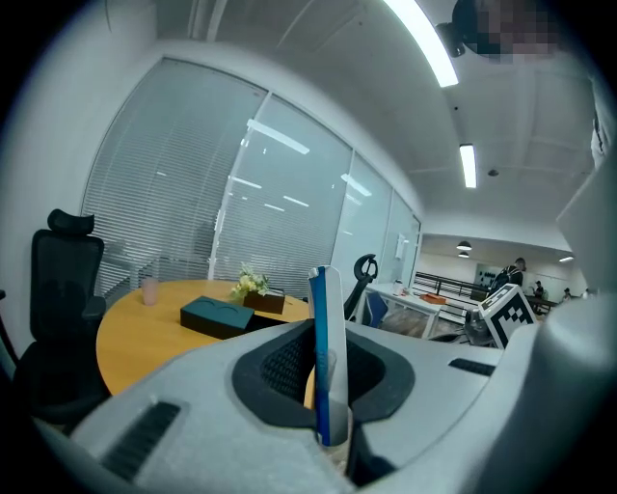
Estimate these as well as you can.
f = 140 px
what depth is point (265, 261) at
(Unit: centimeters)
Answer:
115.0 centimeters or so.
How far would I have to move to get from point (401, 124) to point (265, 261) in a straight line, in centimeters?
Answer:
~276.7 centimeters
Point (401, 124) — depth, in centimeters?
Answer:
Looks like 166.3 centimeters.
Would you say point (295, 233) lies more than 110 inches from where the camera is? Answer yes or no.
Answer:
no
